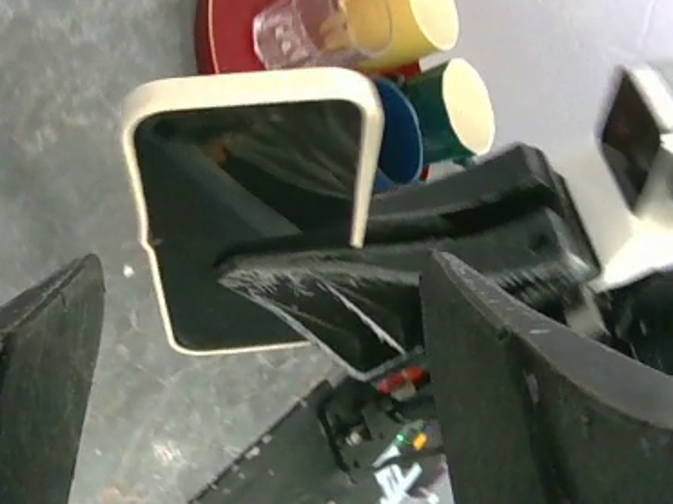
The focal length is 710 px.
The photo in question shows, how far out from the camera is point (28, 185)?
40.2cm

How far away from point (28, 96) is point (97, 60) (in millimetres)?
61

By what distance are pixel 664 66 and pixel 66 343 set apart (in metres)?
0.22

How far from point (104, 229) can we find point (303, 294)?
221mm

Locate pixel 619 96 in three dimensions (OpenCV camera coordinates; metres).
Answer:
(0.101, -0.056, 0.260)

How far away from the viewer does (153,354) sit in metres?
0.46

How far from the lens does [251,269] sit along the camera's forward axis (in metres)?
0.25

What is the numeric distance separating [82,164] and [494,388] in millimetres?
382

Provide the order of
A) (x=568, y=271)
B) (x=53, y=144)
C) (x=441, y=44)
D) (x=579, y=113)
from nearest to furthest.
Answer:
(x=568, y=271), (x=53, y=144), (x=441, y=44), (x=579, y=113)

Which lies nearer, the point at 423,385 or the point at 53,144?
the point at 423,385

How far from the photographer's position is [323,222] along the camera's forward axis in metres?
0.24

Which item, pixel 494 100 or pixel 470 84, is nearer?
pixel 470 84

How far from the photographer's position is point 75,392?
128 millimetres

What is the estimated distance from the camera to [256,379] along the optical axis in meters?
0.52

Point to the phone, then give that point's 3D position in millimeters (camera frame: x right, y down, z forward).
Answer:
(251, 200), at (-28, -17, 229)

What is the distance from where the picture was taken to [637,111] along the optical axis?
0.817ft

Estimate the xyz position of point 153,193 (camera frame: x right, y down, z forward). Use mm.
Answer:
(-57, -18, 218)

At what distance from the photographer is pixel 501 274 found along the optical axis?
24.9 cm
